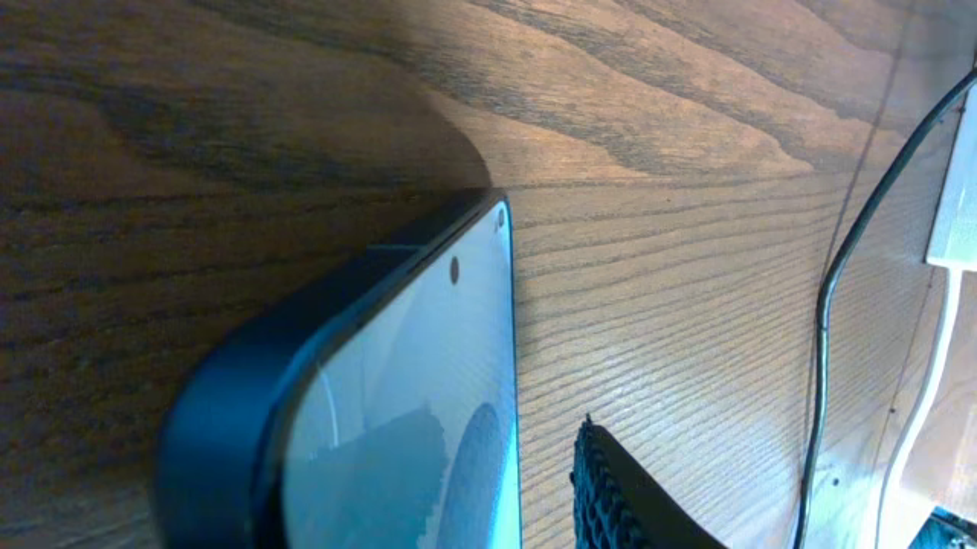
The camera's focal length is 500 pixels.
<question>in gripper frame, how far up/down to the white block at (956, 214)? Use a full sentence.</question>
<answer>The TCP, moving up or down in gripper coordinates to center on the white block at (956, 214), needs to go 27mm down.</answer>
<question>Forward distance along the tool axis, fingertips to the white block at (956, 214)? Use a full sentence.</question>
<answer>For the fingertips to be even with the white block at (956, 214), the arm must advance 218mm.</answer>
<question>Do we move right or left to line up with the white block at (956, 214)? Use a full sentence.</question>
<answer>From the hand's current position, the white block at (956, 214) is to the right.</answer>
